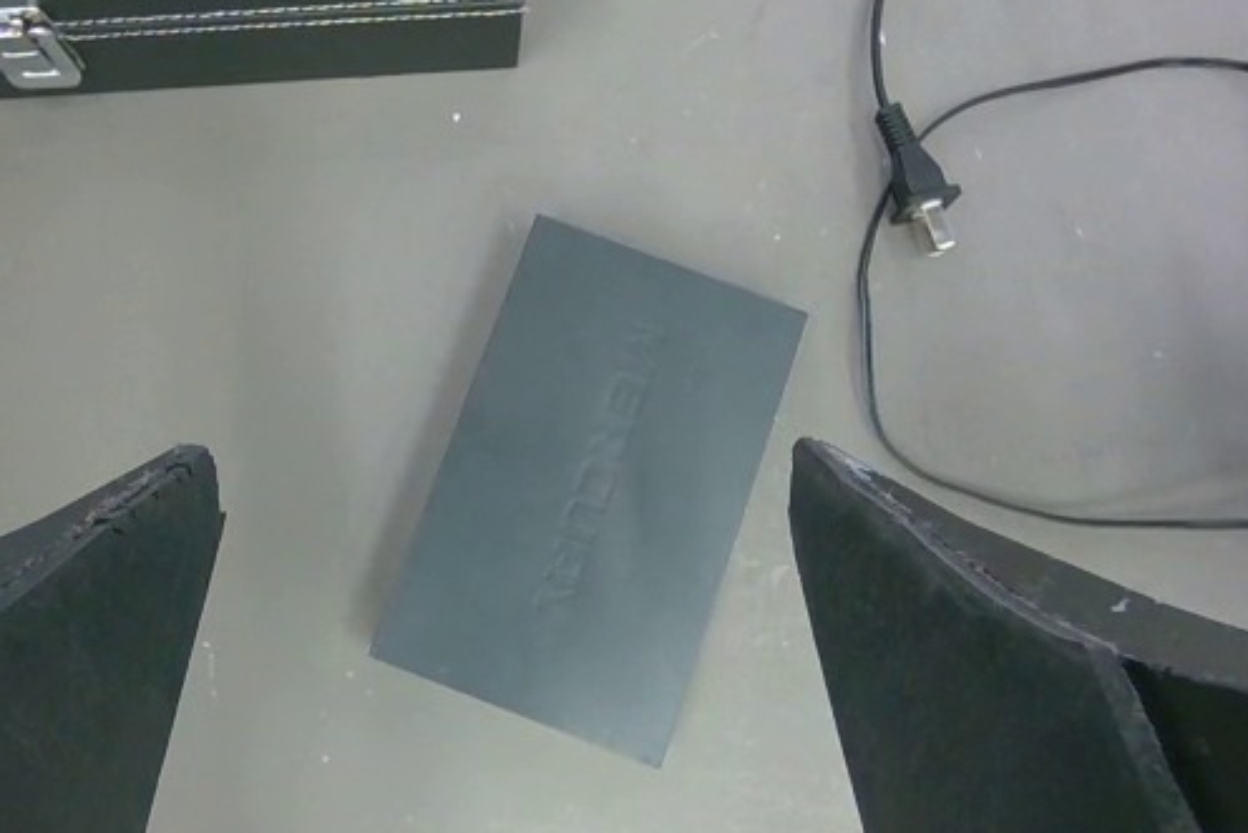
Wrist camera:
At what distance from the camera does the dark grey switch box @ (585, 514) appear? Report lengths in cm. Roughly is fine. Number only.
32

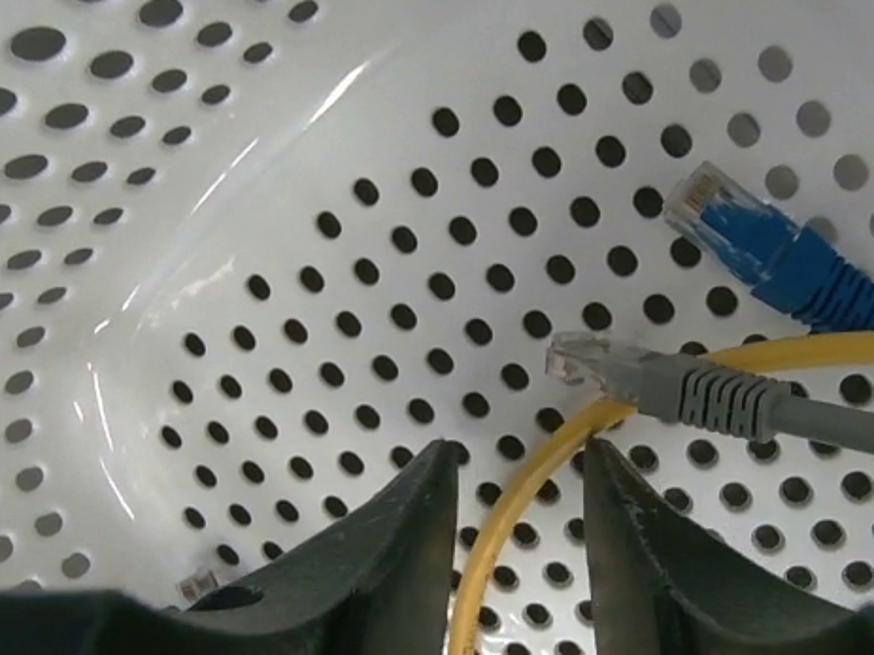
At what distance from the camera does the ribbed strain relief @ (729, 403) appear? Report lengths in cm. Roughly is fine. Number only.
12

